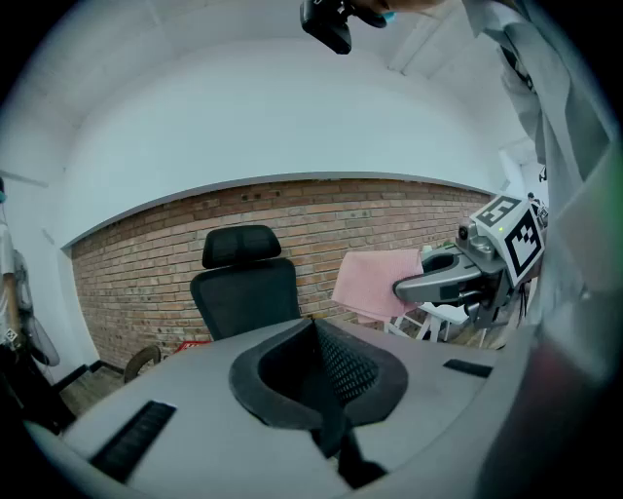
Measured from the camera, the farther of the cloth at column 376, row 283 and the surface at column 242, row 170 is the surface at column 242, row 170.
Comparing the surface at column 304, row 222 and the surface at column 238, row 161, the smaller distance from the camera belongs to the surface at column 238, row 161.
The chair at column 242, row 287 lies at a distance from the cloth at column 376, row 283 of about 0.67m.
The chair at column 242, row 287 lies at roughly 0.68m from the camera.
